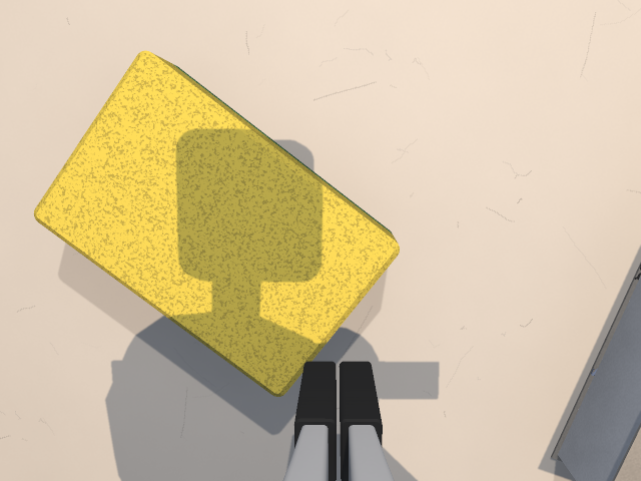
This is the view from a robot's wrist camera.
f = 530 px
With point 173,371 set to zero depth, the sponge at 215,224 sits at -1.5in.
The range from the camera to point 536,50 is 7.0in.
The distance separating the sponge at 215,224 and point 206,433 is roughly 3.5in.
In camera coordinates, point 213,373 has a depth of 7.9in.
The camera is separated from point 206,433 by 8.1in.
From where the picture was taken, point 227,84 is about 7.2in away.
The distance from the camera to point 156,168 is 6.4in.
